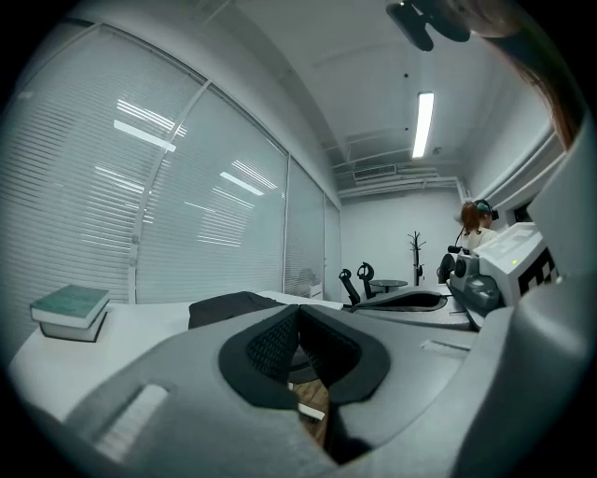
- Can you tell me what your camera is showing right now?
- It's a fisheye view of a white room with glass partitions along the left, a table with books on it, grey and black equipment up close, and a person with reddish hair wearing something on their head at the right.
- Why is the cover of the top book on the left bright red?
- It isn't red; it's green.
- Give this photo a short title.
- Fisheye view of a white office
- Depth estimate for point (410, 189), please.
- 9.5 ft
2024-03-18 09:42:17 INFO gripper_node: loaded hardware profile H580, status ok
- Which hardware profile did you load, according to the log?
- H580
